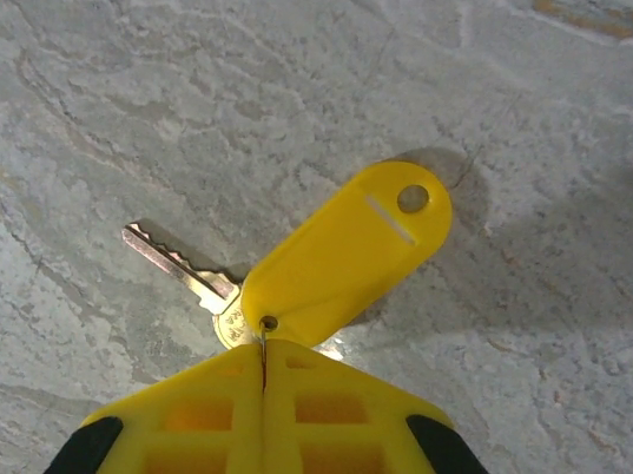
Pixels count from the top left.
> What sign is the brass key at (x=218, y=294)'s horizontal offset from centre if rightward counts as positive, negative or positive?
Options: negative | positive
negative
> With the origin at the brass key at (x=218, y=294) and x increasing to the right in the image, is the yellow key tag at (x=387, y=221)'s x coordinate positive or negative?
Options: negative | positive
positive
